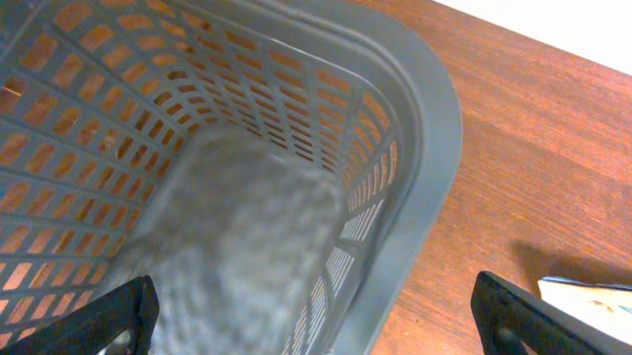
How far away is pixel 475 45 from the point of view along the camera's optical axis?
46.3cm

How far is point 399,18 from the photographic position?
0.48m

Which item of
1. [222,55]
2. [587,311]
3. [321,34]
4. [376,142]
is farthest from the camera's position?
[587,311]

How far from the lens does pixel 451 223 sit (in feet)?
1.35

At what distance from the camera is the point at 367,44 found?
0.520 feet

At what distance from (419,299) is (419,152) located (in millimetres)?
307

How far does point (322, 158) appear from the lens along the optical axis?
1.194ft

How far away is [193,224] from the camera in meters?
0.40

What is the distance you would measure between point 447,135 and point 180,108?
32.1 centimetres

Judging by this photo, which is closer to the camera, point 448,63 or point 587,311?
point 587,311

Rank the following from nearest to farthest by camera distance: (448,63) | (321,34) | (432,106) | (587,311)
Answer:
(432,106), (321,34), (587,311), (448,63)

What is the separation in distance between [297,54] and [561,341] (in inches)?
7.02

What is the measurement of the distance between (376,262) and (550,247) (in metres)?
0.37

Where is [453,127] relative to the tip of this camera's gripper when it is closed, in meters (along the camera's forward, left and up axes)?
(0.048, -0.062, 0.056)

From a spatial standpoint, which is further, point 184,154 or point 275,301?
point 184,154

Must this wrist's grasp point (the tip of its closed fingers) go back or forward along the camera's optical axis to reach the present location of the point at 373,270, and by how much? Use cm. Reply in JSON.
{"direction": "forward", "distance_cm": 3.9}

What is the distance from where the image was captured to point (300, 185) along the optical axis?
0.40 m

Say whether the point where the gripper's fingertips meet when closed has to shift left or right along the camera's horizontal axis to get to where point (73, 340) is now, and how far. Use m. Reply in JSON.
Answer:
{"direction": "left", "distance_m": 0.050}

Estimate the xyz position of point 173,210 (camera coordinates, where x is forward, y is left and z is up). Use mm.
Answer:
(407, 183, -41)

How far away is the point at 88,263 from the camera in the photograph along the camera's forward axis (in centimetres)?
35.4

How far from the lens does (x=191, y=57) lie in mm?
277

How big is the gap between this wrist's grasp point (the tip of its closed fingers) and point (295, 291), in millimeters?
296

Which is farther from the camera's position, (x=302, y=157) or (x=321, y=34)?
(x=302, y=157)

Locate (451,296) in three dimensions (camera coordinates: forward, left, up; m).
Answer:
(0.390, -0.165, -0.145)

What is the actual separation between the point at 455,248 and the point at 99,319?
0.40 meters

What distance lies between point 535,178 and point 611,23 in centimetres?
20.8

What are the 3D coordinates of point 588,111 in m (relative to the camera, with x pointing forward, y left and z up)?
(0.428, -0.366, 0.090)
